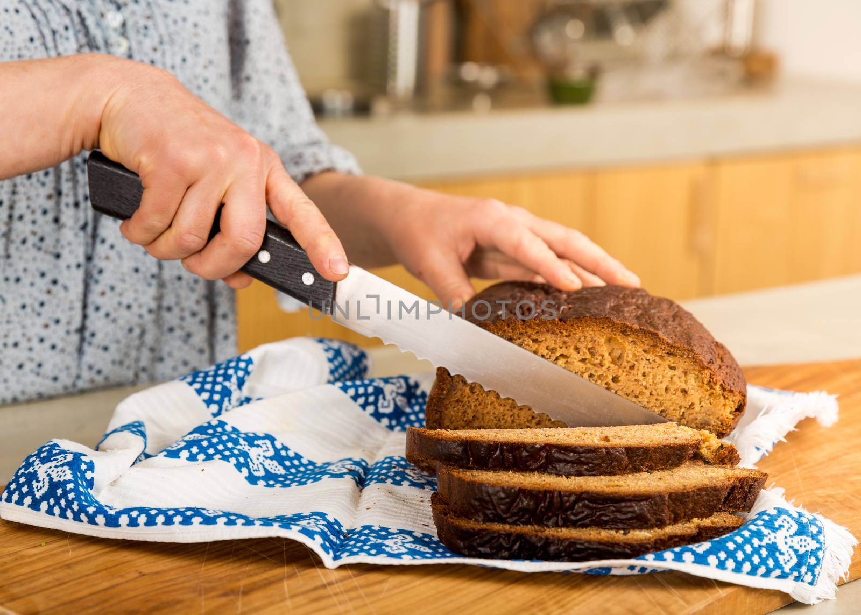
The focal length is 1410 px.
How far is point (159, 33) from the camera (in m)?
0.811
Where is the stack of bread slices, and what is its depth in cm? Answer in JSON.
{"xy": [582, 489], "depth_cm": 62.1}
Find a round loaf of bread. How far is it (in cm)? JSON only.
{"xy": [599, 354], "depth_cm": 72.8}
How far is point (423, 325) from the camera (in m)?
0.691
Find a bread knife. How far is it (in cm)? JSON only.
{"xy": [401, 319], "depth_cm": 68.6}
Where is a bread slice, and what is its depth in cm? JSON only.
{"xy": [566, 449], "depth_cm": 64.6}
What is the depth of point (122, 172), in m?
0.660
